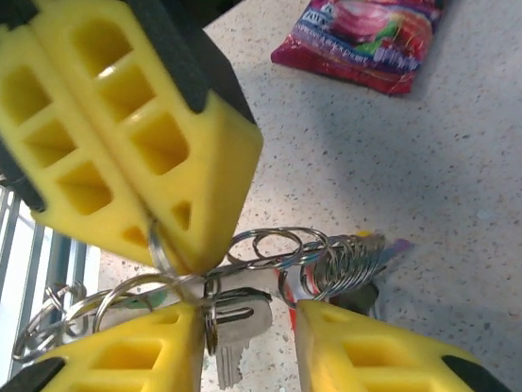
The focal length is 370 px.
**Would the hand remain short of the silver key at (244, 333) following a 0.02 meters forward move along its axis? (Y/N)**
N

